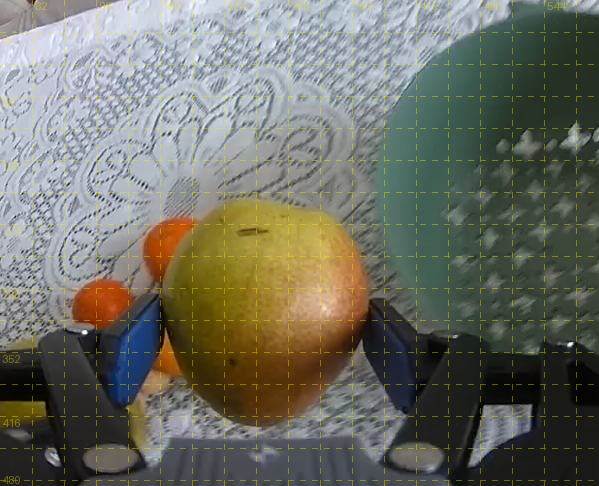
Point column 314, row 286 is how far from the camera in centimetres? 12.1
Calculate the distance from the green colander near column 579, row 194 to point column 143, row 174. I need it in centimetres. 31.7
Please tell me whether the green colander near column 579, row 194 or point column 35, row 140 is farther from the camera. point column 35, row 140
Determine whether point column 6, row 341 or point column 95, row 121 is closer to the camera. point column 6, row 341
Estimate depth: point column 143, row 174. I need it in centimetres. 40.2
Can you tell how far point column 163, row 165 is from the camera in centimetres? 39.7
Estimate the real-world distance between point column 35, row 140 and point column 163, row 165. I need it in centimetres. 19.2
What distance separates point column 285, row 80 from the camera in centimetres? 39.8
